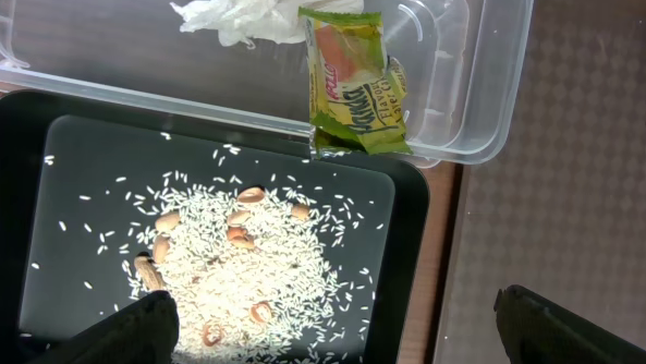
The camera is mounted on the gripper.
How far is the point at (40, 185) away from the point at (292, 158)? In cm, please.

That's roughly 16.9 cm.

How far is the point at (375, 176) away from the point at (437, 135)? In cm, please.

That's roughly 6.0 cm.

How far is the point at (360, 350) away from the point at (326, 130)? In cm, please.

That's roughly 21.1 cm.

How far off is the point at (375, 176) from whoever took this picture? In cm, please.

Roughly 27.5 cm.

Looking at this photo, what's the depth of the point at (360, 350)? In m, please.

I'd say 0.285 m.

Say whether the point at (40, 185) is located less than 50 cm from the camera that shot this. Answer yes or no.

yes

